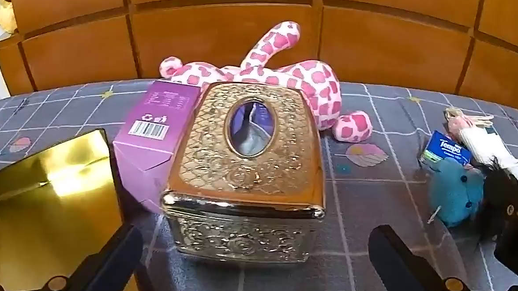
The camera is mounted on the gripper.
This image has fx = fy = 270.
Edge to edge, the shiny gold box at (x=231, y=205) spans 4.4 inches.
The blue plush toy at (x=454, y=185) is at a depth of 9.9 inches.
The distance from the camera to the shiny gold box at (x=231, y=205) comes out to 7.0 inches.
